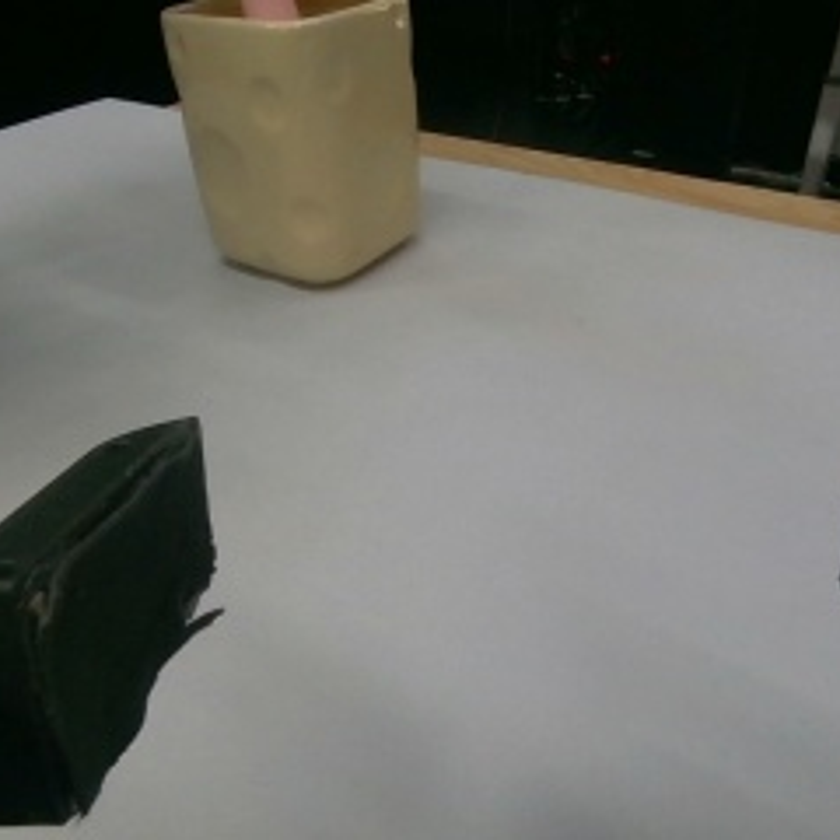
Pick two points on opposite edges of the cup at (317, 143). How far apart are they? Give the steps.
Physical size ≈ 9.9 cm
Edges: (190, 143), (418, 143)
Size in the image = 418 - 190 = 228 px
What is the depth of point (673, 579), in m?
0.20
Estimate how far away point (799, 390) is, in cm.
27.0
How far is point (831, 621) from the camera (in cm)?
19.2
